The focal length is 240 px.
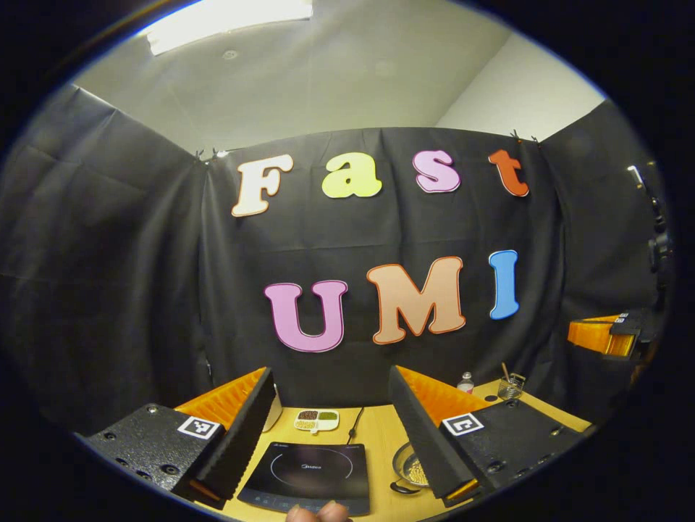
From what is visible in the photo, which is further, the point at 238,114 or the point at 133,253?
the point at 238,114

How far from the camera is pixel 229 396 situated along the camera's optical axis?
3.63 inches

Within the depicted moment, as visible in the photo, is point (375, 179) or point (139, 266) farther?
point (375, 179)

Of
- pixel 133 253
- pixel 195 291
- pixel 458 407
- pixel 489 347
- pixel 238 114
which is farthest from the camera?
pixel 238 114

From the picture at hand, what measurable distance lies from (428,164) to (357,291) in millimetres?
614

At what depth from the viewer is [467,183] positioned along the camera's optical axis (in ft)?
2.49

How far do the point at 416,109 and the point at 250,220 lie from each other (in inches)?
78.64

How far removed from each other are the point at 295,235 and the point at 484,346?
0.85 m

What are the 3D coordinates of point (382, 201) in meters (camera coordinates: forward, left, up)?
(0.784, -0.126, 0.238)

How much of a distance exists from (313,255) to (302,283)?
0.375 ft

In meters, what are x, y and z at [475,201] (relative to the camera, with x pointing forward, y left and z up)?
(0.748, -0.483, 0.250)

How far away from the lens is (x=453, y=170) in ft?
2.54

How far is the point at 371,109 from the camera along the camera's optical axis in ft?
5.68

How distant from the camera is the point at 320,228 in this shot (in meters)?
0.79

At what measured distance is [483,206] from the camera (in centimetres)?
74.3

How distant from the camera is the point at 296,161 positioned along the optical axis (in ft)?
2.82

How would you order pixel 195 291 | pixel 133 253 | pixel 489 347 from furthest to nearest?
pixel 195 291 → pixel 489 347 → pixel 133 253

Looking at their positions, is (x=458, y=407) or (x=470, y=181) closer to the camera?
(x=458, y=407)

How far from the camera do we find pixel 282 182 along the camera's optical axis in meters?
0.85

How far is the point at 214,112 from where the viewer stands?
1.47 m

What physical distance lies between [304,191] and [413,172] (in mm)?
422

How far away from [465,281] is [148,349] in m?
1.11

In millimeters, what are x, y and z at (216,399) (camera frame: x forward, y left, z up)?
(86, 67, -83)
